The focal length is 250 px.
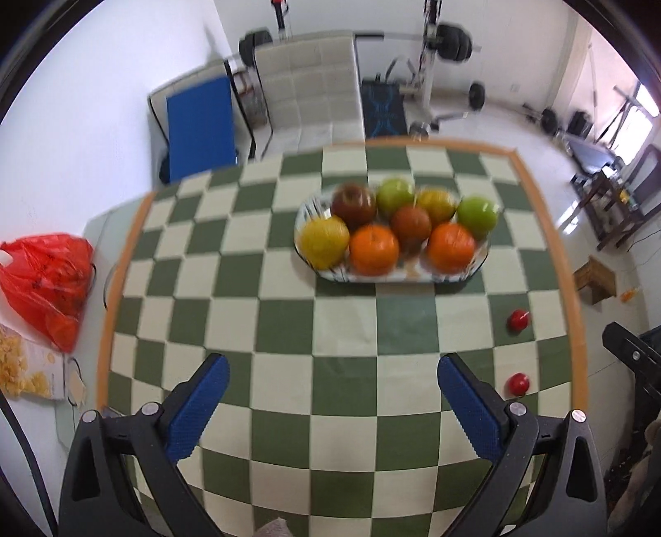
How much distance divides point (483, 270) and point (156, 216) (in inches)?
24.42

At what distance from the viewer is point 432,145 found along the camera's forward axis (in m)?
0.423

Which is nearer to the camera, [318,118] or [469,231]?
[469,231]

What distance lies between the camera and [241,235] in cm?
38.3

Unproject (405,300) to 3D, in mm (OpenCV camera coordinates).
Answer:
(95, 26, 315)

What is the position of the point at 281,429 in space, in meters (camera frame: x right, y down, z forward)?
(-0.062, 0.184, 0.268)

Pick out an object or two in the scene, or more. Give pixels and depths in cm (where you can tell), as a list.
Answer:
- red plastic bag (50, 281)
- white sofa (306, 91): 80.5 cm
- oval plate (331, 275): 31.1 cm
- yellow fruit (324, 242): 29.2 cm

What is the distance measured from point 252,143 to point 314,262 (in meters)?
0.944

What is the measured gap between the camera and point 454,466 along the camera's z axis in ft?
0.732

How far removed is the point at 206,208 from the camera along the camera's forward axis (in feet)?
1.377

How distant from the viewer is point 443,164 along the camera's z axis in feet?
1.314

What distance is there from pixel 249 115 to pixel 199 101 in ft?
3.694

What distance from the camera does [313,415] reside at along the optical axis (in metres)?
0.272

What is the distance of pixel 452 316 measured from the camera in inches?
11.77

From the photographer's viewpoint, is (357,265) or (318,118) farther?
(318,118)

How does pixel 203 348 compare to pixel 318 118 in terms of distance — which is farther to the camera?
pixel 318 118

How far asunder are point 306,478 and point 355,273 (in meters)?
0.270

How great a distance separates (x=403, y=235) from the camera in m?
0.298
